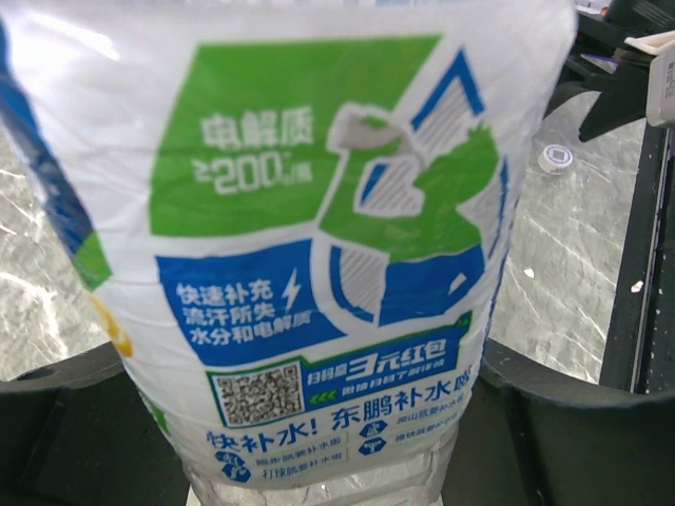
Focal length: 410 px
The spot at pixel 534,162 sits 16.7 inches from the camera.
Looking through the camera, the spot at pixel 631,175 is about 16.4 inches away.
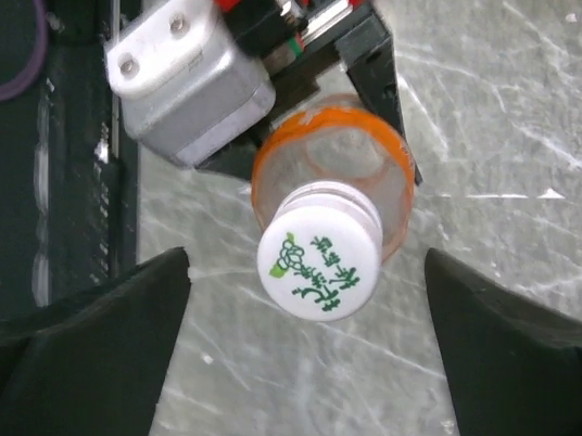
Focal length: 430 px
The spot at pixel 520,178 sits 16.1 inches from the camera.
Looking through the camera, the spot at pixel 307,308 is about 4.0 inches away.
